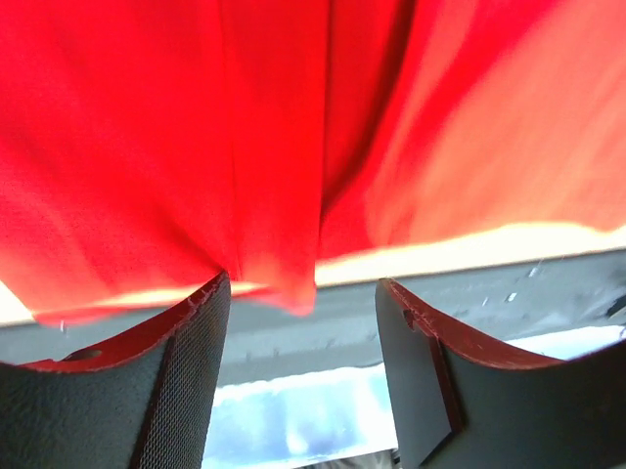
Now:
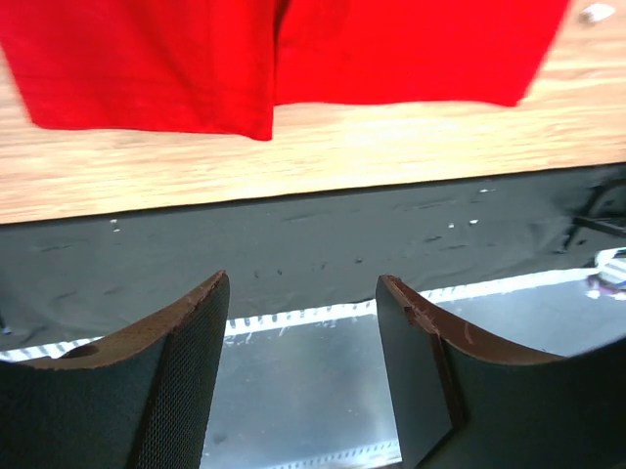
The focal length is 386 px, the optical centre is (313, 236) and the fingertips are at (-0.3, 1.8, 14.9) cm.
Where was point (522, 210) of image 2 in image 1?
[571, 284]
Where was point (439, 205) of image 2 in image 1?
[478, 286]
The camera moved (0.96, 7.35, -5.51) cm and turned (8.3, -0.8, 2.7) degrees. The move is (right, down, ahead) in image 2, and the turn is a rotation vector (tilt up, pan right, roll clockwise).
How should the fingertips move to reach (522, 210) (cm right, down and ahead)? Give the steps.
Same point in image 1: (571, 284)
Lens distortion: small
Corrected for the turn = (571, 284) rotated by (-8.3, 0.8, -2.7) degrees = (589, 330)
Parallax in y = 330 − 210 = 120 px
Pixels from centre = 330 − 236 = 94 px
Depth = (focal length × move down − pixels from centre × move ahead) / parallax = (386 × 7.35 − 94 × (-5.51)) / 120 = (2837.1 − (-517.94)) / 120 = 3355.04 / 120 = 28.0 cm
Right of the camera = (x − centre x) × depth / focal length = (522 − 313) × 28.0 / 386 = 15.2 cm
Down from the camera = (y − centre y) × depth / focal length = (210 − 236) × 28.0 / 386 = -1.9 cm
Offset = (right, down, depth) − fingertips = (15.2, -1.9, 28.0) − (-0.3, 1.8, 14.9) = (15.5, -3.7, 13.1) cm
If I closed now, would that point be between the fingertips? no
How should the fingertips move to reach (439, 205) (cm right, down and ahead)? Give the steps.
Same point in image 1: (478, 286)
Lens distortion: small
Corrected for the turn = (478, 286) rotated by (-8.3, 0.8, -2.7) degrees = (493, 336)
Parallax in y = 336 − 205 = 131 px
Pixels from centre = 336 − 236 = 100 px
Depth = (focal length × move down − pixels from centre × move ahead) / parallax = (386 × 7.35 − 100 × (-5.51)) / 131 = (2837.1 − (-551)) / 131 = 3388.1 / 131 = 25.9 cm
Right of the camera = (x − centre x) × depth / focal length = (439 − 313) × 25.9 / 386 = 8.5 cm
Down from the camera = (y − centre y) × depth / focal length = (205 − 236) × 25.9 / 386 = -2.1 cm
Offset = (right, down, depth) − fingertips = (8.5, -2.1, 25.9) − (-0.3, 1.8, 14.9) = (8.8, -3.9, 11.0) cm
If I closed now, would that point be between the fingertips? no
